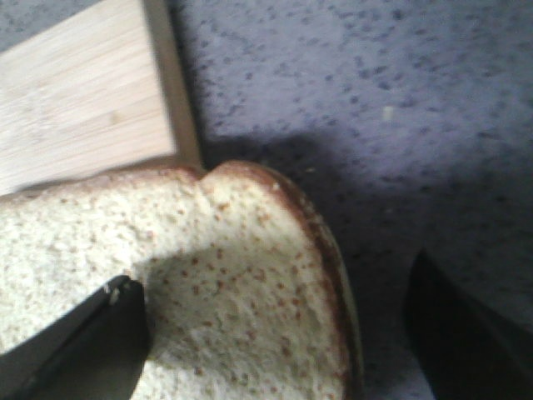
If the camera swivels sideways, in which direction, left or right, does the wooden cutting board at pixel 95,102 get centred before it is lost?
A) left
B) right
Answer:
A)
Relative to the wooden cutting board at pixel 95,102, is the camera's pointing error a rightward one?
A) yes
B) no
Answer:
A)
